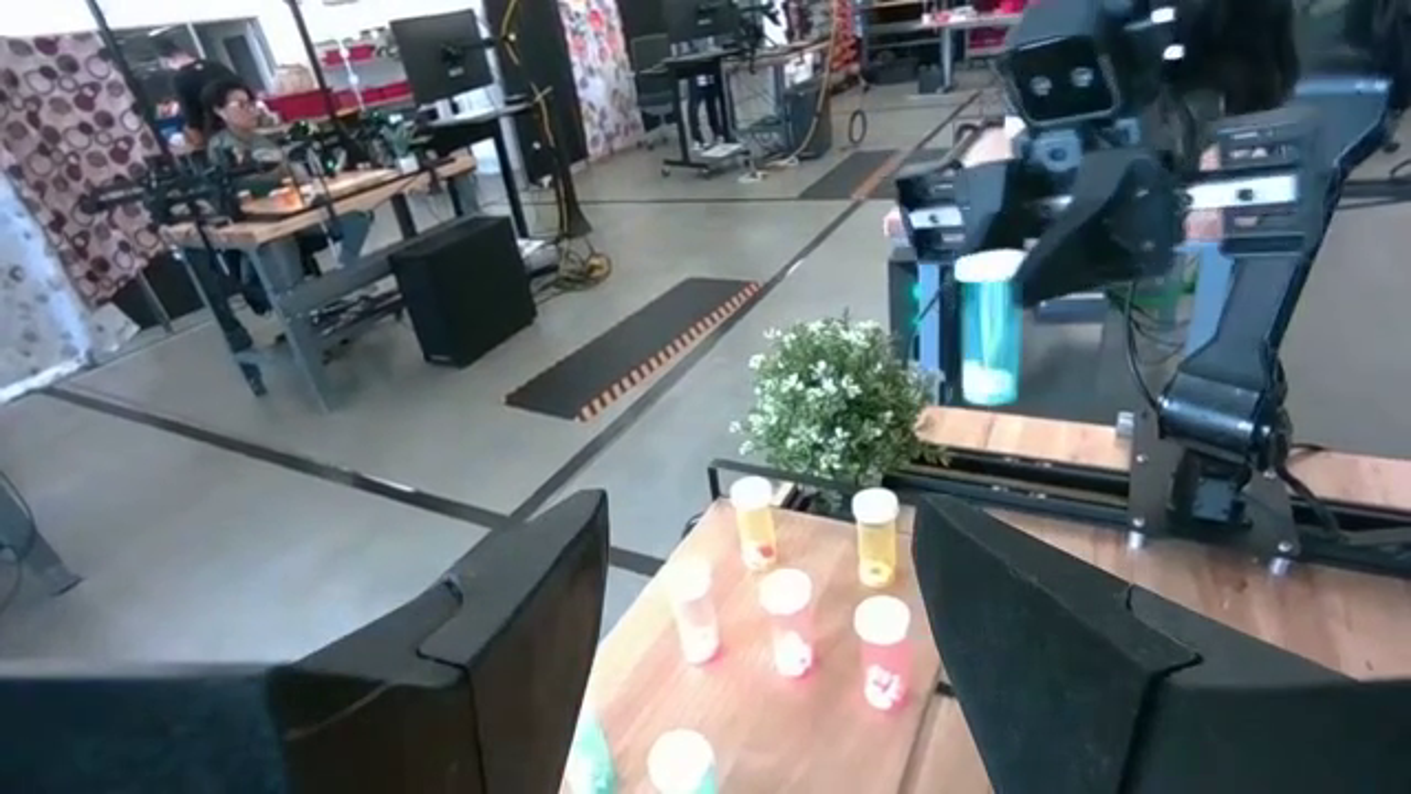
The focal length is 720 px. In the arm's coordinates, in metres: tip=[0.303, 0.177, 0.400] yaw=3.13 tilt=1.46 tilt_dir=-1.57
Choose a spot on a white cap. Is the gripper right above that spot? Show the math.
White cap: pixel (885, 614)
Spot straight below the gripper: below the picture
Error right in the picture ≈ 0.048 m
Error up in the picture ≈ 0.191 m
Picture right, in the arm's axes = (cos(yaw), sin(yaw)) = (cos(3.13), sin(3.13)) = (-1.000, 0.012)
Picture up, in the arm's axes = (-sin(yaw), cos(yaw)) = (-0.012, -1.000)
Move = error right * picture right + error up * picture up = 0.048 * (-1.000, 0.012) + 0.191 * (-0.012, -1.000) = (-0.050, -0.190) m
Target = tip + move = (0.303, 0.177) + (-0.050, -0.190) = (0.253, -0.013) m
Length of the move = sqrt((-0.050)^2 + (-0.190)^2) = 0.196 m
Lined up (within 0.02 m)? 0.196 >= 0.02, so no
